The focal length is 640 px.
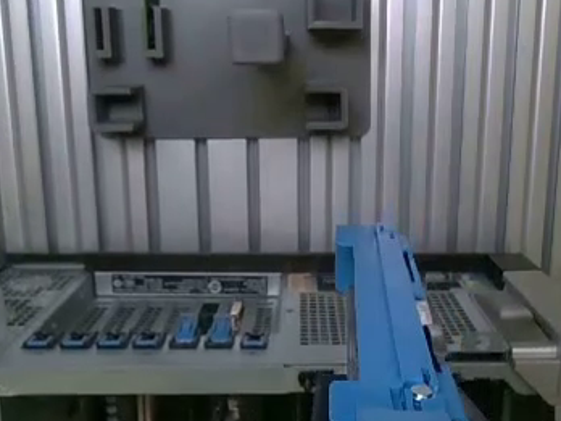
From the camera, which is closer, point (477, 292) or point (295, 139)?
point (477, 292)

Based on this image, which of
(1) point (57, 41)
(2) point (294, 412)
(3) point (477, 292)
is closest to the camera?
(3) point (477, 292)

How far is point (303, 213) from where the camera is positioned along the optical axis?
1.640 feet

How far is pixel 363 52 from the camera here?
468mm

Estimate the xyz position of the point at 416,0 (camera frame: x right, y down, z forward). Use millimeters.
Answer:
(102, -157, 469)

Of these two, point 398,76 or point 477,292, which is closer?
point 477,292

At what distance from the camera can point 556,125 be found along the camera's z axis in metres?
0.486

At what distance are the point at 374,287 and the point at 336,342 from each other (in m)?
0.193

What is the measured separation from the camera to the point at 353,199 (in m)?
0.498

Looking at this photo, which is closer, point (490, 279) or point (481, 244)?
point (490, 279)

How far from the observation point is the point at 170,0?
0.462m

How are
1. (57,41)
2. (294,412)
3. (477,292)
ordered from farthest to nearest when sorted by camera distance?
1. (294,412)
2. (57,41)
3. (477,292)

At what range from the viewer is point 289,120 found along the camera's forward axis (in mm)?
479

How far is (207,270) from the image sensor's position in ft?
1.614

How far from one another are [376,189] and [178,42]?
18.4 cm

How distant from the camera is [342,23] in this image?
43.1cm

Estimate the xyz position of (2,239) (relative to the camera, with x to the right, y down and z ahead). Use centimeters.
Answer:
(-21.2, 2.2, 50.8)

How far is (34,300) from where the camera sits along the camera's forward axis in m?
0.440

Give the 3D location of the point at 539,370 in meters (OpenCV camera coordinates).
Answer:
(0.146, 0.090, 0.349)

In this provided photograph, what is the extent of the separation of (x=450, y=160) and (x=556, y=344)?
0.598 feet

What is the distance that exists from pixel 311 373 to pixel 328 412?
0.747 ft

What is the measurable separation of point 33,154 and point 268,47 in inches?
9.53

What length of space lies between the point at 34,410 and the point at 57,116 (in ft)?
0.688
